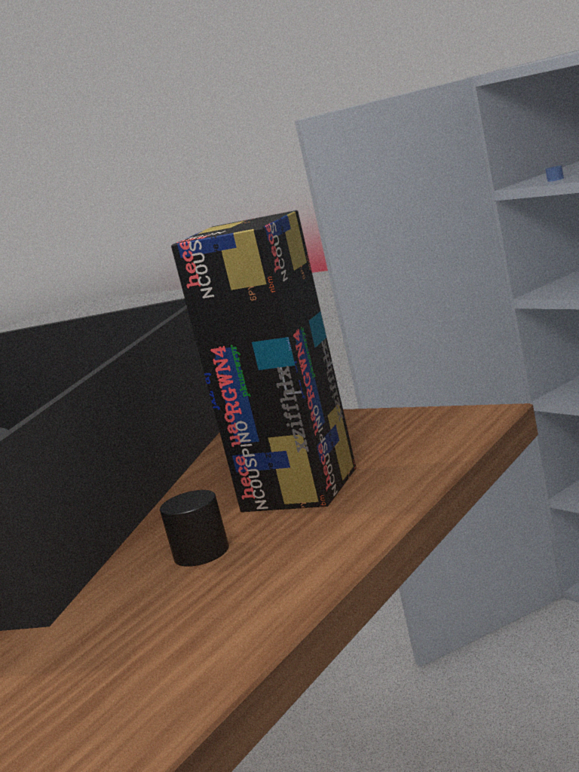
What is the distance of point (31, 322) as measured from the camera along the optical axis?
21.441ft

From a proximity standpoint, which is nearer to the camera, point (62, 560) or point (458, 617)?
point (62, 560)

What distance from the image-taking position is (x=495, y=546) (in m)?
1.723

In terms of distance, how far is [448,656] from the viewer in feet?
5.607

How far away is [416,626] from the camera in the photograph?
1.678 meters

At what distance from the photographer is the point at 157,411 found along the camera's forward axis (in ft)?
2.722

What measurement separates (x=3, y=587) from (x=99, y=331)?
41.1 cm

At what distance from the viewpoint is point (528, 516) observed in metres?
1.743

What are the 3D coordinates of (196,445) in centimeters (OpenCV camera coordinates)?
(-8.1, 5.2, 89.4)

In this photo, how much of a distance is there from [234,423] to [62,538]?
142 millimetres

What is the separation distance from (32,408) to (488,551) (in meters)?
0.932

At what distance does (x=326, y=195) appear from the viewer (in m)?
1.499

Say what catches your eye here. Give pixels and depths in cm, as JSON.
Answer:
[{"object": "box", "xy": [267, 362], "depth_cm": 69.6}]

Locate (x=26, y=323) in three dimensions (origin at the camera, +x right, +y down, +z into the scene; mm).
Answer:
(-1670, -395, 6517)

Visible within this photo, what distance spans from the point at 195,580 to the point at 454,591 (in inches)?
44.21

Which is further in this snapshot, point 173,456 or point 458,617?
point 458,617

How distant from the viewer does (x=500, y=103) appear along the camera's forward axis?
63.23 inches
